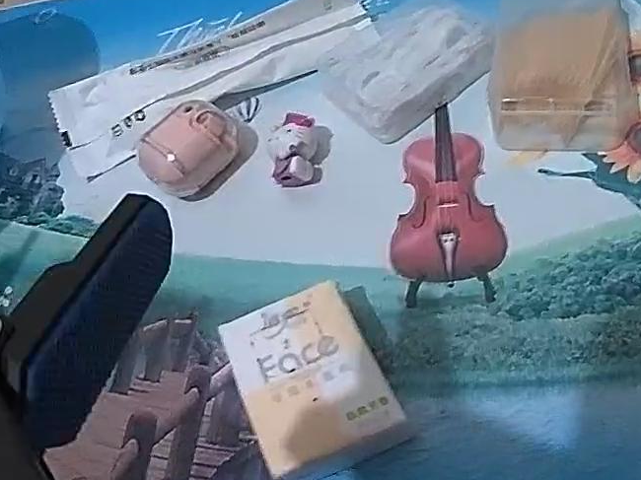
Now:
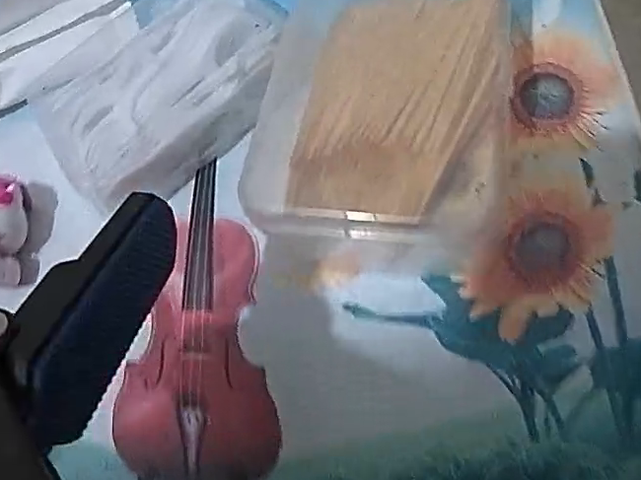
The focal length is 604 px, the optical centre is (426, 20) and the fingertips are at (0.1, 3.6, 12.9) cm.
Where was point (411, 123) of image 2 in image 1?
[572, 70]
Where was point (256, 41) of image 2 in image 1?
[473, 34]
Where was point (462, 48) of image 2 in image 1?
[596, 35]
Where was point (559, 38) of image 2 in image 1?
out of view
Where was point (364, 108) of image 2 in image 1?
[546, 63]
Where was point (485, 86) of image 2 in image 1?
[609, 54]
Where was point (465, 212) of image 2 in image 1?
[604, 117]
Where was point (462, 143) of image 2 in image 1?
[600, 82]
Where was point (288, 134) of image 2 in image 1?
[502, 78]
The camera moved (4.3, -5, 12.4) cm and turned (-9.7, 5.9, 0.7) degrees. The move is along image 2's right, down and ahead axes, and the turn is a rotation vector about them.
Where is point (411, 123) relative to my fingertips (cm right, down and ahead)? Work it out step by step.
Same point in image 1: (572, 70)
Lens distortion: small
Corrected for the turn = (572, 70) rotated by (9.7, -5.9, -0.7) degrees = (507, -34)
Disparity in y = -34 − 123 = -157 px
Pixels from centre = -34 − 20 = -54 px
Depth = (focal length × move down − pixels from centre × move ahead) / disparity = (604 × (-5) − (-54) × 12.4) / (-157) = (-3020 − (-669.6)) / (-157) = -2350.4 / (-157) = 15.0 cm
Right of the camera = (x − centre x) × depth / focal length = (411 − 426) × 15.0 / 604 = -0.4 cm
Down from the camera = (y − centre y) × depth / focal length = (123 − 20) × 15.0 / 604 = 2.6 cm
Offset = (right, down, depth) − fingertips = (-0.4, 2.6, 15.0) − (0.1, 3.6, 12.9) = (-0.5, -1.0, 2.1) cm
Would closing now pinch that exact spot? no
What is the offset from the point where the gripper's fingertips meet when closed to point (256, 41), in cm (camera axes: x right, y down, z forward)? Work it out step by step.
Same point in image 1: (473, 34)
Lens distortion: small
Corrected for the turn = (473, 34) rotated by (9.7, -5.9, -0.7) degrees = (410, -69)
Disparity in x = 410 − 256 = 154 px
Pixels from centre = 410 − 426 = -16 px
Depth = (focal length × move right − pixels from centre × move ahead) / disparity = (604 × 4.3 − (-16) × 12.4) / 154 = (2597.2 − (-198.4)) / 154 = 2795.6 / 154 = 18.2 cm
Right of the camera ≈ -5.3 cm
Down from the camera ≈ 0.7 cm
Offset = (right, down, depth) − fingertips = (-5.3, 0.7, 18.2) − (0.1, 3.6, 12.9) = (-5.4, -2.9, 5.3) cm
Would closing now pinch that exact spot? no
